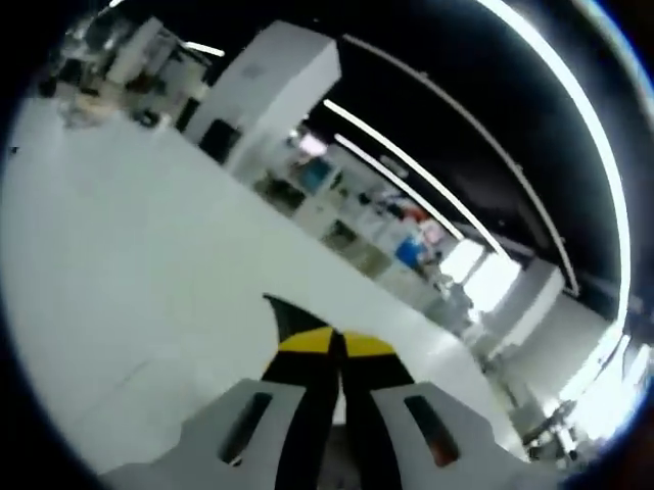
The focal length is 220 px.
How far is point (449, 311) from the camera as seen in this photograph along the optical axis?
2206 millimetres

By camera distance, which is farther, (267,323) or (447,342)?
(447,342)

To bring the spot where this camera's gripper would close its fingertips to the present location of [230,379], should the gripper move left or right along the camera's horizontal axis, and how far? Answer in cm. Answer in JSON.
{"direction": "left", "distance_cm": 13.7}

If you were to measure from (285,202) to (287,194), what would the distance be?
154mm

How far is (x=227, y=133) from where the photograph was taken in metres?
1.93

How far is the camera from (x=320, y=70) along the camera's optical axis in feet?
7.57

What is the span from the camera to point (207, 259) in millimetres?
388

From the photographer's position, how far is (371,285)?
0.96 metres

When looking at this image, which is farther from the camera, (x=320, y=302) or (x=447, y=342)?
(x=447, y=342)

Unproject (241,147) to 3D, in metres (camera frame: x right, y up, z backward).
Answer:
(-1.115, 1.082, -2.250)

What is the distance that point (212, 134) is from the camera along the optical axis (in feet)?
6.20

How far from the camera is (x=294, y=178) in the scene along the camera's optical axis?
92.71 inches

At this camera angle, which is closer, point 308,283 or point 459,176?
point 308,283

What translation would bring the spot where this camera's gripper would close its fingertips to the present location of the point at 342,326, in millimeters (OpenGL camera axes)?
(21, -172, -399)

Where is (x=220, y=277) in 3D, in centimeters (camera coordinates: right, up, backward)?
(-22.4, -7.5, -37.6)

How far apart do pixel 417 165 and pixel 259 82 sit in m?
4.04

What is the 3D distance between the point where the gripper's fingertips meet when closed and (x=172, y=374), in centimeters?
22.2

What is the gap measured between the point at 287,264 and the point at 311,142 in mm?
5058

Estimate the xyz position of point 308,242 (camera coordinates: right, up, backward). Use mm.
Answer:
(-114, -15, -897)

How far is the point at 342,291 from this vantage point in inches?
27.70

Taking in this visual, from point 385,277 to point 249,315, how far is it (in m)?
2.19

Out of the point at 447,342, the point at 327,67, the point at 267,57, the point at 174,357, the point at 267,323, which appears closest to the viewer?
the point at 174,357

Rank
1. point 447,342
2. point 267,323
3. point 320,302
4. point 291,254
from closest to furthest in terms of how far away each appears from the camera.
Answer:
point 267,323
point 320,302
point 291,254
point 447,342

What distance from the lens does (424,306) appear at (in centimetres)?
242.3

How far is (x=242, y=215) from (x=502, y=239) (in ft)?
20.98

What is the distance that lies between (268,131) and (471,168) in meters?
3.52

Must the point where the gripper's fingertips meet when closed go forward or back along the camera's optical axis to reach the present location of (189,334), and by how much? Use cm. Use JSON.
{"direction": "forward", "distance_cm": 10.6}
